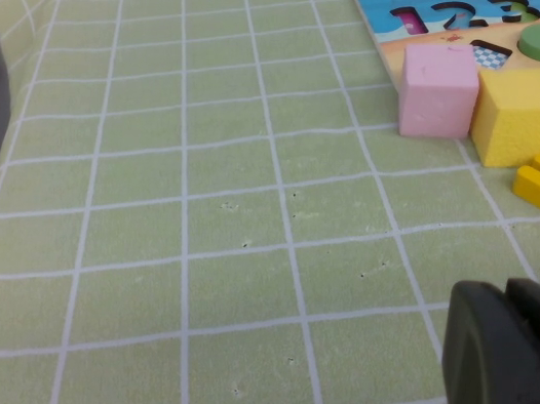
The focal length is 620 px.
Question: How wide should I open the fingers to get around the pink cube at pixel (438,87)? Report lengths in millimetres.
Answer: roughly 42 millimetres

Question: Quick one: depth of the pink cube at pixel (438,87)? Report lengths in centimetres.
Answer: About 34.3 centimetres from the camera.

